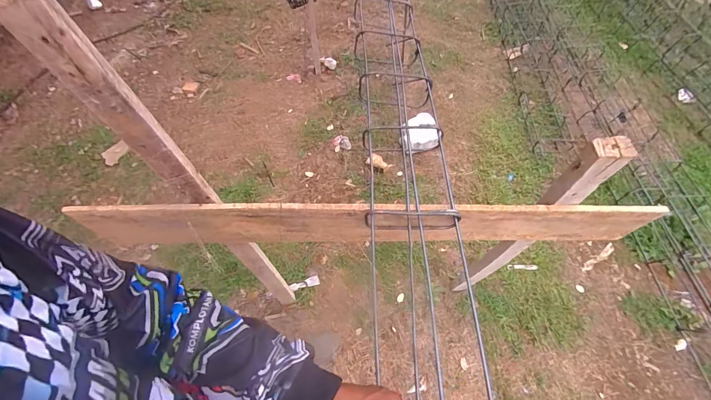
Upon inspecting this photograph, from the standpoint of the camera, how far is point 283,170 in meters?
1.777

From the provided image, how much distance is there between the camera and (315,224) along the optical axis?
2.500ft

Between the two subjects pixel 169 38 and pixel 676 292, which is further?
pixel 169 38

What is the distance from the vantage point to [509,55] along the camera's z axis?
7.152ft

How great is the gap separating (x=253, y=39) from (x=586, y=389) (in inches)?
103.97

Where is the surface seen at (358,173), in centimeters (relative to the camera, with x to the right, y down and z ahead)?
(1.5, -13.8, 176.4)

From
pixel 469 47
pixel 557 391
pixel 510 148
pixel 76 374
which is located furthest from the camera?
pixel 469 47

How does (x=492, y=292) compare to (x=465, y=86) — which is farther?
(x=465, y=86)

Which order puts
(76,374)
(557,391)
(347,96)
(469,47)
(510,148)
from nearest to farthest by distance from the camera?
(76,374), (557,391), (510,148), (347,96), (469,47)

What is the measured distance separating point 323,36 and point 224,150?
1.193 metres

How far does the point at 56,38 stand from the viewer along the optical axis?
406 mm

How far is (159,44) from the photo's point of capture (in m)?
2.297

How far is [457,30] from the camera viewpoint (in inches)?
95.07

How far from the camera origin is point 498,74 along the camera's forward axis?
6.996 feet

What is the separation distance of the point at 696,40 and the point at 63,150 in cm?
354.5

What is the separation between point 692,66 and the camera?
196.2 centimetres

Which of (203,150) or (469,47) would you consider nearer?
(203,150)

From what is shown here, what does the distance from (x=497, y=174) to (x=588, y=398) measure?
0.992 metres

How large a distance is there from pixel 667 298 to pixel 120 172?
8.173 ft

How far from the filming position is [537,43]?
2.158m

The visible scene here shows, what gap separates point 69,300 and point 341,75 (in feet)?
6.762

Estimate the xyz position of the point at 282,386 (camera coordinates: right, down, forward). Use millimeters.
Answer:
(-70, 179, 330)

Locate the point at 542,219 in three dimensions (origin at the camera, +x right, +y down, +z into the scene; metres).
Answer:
(0.394, 0.041, 0.724)
